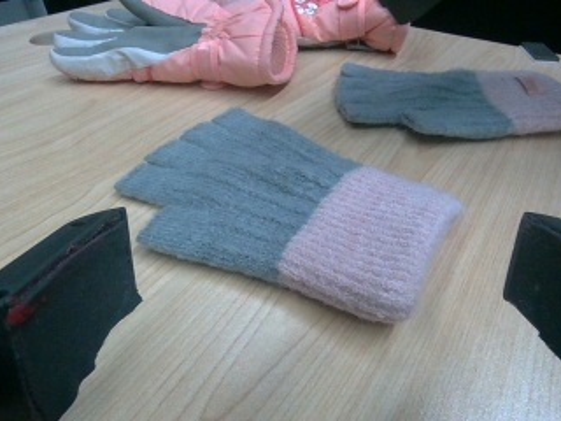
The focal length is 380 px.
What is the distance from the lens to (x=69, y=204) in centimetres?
19.5

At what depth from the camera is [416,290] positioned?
0.435 ft

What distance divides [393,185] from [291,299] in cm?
7.1

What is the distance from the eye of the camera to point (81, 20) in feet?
1.121

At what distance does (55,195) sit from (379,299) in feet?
0.566

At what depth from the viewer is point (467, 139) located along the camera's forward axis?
24.2cm

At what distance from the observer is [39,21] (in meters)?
0.439

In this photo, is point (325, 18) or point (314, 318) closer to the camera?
point (314, 318)

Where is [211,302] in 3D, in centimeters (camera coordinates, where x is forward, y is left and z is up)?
(15.1, 2.7, -3.6)

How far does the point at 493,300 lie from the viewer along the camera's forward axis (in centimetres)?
15.0

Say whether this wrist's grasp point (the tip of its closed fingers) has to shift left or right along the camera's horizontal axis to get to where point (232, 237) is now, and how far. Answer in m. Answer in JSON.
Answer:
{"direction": "left", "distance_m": 0.031}

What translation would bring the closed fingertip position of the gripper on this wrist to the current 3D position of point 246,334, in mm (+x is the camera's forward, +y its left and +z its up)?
(27, 23, -38)

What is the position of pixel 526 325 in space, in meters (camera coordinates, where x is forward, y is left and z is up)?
(0.142, -0.093, -0.043)

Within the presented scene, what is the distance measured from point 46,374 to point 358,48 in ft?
1.201

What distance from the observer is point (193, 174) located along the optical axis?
199mm

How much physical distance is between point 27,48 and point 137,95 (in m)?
0.180

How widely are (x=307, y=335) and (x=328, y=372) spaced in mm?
15

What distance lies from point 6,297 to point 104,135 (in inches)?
8.37

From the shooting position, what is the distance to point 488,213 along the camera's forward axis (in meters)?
0.189

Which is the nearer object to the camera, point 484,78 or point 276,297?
point 276,297

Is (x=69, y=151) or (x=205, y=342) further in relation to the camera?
(x=69, y=151)

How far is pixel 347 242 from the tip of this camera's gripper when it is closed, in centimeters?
4.1

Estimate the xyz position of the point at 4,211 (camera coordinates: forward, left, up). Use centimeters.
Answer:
(19.1, 13.9, -0.1)

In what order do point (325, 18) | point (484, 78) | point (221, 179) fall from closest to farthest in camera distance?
point (221, 179)
point (484, 78)
point (325, 18)

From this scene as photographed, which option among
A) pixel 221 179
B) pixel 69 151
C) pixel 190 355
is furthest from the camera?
pixel 69 151

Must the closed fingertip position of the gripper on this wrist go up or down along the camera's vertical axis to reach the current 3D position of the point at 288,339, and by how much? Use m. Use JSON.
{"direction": "down", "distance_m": 0.039}

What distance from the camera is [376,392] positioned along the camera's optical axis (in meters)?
0.124
